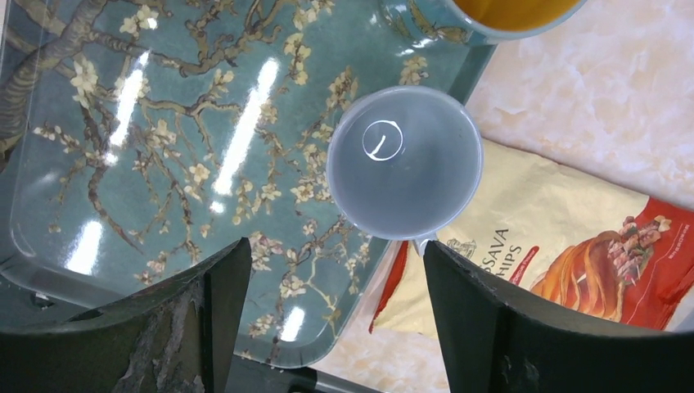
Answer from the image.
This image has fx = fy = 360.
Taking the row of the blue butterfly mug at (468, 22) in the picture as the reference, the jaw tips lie below it.
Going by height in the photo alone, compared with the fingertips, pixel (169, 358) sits lower.
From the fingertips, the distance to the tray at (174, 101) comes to 0.193 metres.
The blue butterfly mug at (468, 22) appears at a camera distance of 0.151 metres.
